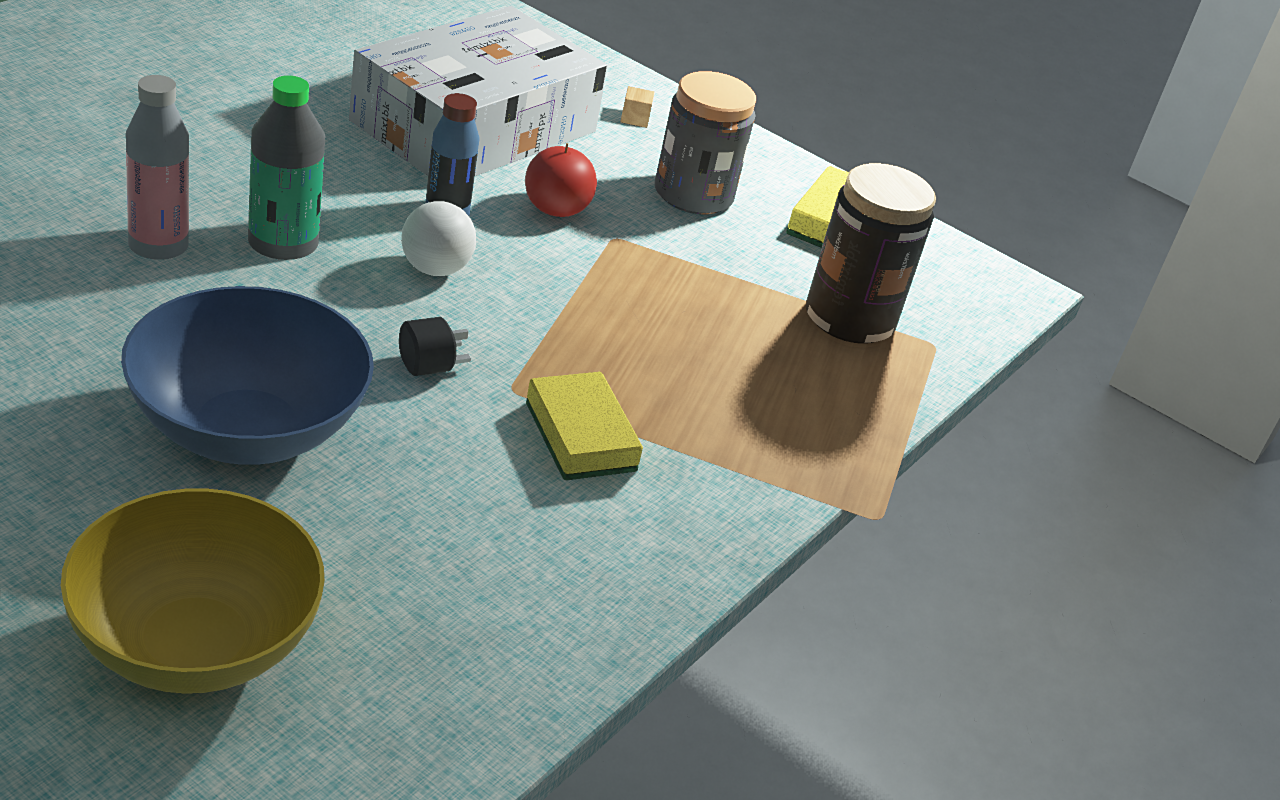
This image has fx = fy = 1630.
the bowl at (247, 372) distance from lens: 130 cm
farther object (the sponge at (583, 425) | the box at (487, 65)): the box
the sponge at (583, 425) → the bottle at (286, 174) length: 35 cm
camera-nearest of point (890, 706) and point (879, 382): point (879, 382)
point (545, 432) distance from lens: 131 cm
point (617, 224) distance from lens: 159 cm
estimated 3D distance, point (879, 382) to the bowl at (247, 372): 55 cm
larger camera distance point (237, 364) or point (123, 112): point (123, 112)
